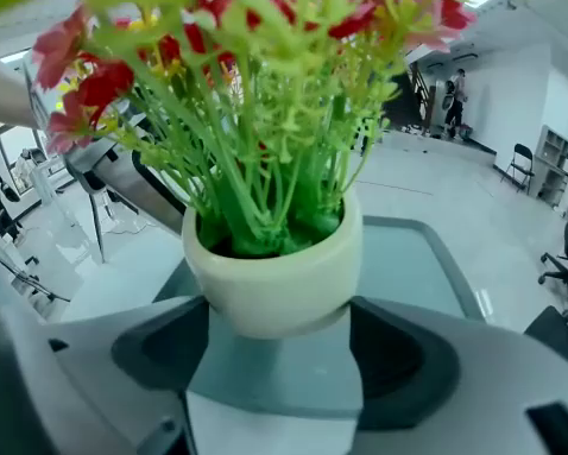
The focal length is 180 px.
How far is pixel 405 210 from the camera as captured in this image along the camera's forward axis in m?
1.50

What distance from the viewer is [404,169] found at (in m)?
2.24

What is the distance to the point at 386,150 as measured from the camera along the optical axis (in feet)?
9.69

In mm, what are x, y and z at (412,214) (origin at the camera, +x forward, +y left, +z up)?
(1470, -1194, 98)

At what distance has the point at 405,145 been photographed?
3009 millimetres

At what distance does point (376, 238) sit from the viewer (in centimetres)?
26.4

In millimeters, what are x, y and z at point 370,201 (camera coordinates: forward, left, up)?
(1618, -825, 238)

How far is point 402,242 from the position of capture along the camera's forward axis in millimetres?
252

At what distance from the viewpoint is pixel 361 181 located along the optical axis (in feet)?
6.29

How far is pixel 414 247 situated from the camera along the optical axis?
0.24m

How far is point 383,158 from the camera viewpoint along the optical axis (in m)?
2.56

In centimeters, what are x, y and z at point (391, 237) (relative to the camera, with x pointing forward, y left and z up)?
(26.4, -17.0, -1.8)
